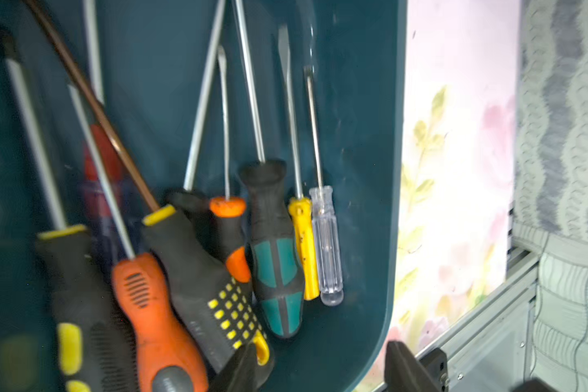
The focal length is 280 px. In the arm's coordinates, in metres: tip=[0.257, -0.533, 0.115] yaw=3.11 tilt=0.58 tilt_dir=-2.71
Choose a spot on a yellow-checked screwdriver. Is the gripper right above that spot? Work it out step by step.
Yellow-checked screwdriver: pixel (210, 286)
Going straight down, the gripper lands at: (255, 269)
Offset right in the image ≈ -0.027 m
Offset up in the image ≈ 0.005 m (measured in the arm's xy plane; from this camera angle, the point appears below the landing spot)
Image right, in the arm's axes = (cos(yaw), sin(yaw)) = (cos(3.11), sin(3.11)) = (-1.000, 0.032)
Image up, in the arm's axes = (-sin(yaw), cos(yaw)) = (-0.032, -1.000)
Move = offset right × image right + offset up × image up = -0.027 × (-1.000, 0.032) + 0.005 × (-0.032, -1.000) = (0.027, -0.006) m
New position = tip + move = (0.257, -0.533) + (0.027, -0.006) = (0.284, -0.539) m
Distance to move = √(0.027² + (-0.006)²) = 0.028 m
Lined up (within 0.02 m)? 0.028 ≥ 0.02, so no
